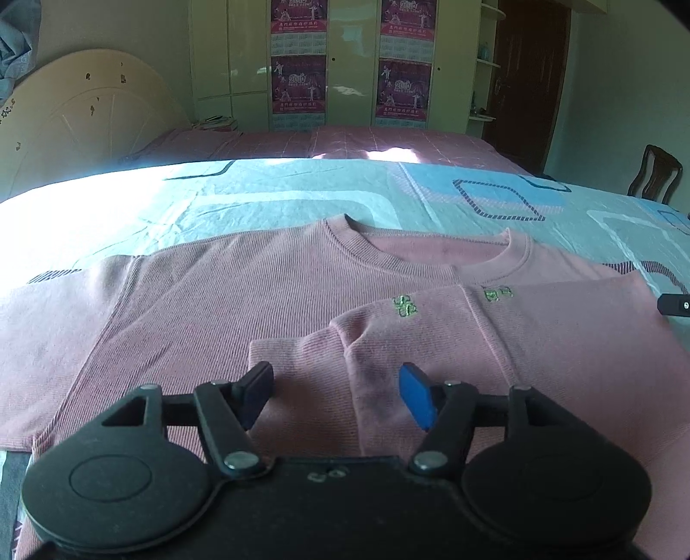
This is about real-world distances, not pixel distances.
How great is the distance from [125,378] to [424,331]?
18.5cm

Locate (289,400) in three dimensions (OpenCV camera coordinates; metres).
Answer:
(-0.025, 0.055, 0.156)

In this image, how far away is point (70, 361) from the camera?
16.1 centimetres

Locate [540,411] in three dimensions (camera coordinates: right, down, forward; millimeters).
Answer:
(61, 36, 79)

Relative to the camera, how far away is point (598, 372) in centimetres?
16.7

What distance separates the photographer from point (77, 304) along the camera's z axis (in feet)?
0.680

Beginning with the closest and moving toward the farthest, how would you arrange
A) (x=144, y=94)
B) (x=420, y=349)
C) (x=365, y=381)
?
(x=365, y=381), (x=420, y=349), (x=144, y=94)

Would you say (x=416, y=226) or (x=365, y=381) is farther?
(x=416, y=226)

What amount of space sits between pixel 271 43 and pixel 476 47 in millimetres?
1505

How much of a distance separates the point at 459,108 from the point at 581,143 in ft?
4.664

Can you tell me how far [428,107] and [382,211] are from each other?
226.6 centimetres

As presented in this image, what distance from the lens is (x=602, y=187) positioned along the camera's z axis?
78.94 inches

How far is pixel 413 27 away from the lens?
164.2 centimetres

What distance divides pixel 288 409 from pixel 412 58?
2464 mm

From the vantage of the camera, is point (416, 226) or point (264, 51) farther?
point (264, 51)

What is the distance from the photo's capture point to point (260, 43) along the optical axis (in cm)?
170.9

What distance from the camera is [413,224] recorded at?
0.307 m

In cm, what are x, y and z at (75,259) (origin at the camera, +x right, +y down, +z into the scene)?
(-28.0, -3.5, 25.6)

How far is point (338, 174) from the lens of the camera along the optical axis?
398mm

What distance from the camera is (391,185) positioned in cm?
37.7

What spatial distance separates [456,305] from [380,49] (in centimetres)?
233.4

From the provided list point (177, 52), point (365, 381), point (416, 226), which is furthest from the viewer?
point (177, 52)

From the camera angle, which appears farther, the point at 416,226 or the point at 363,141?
the point at 363,141
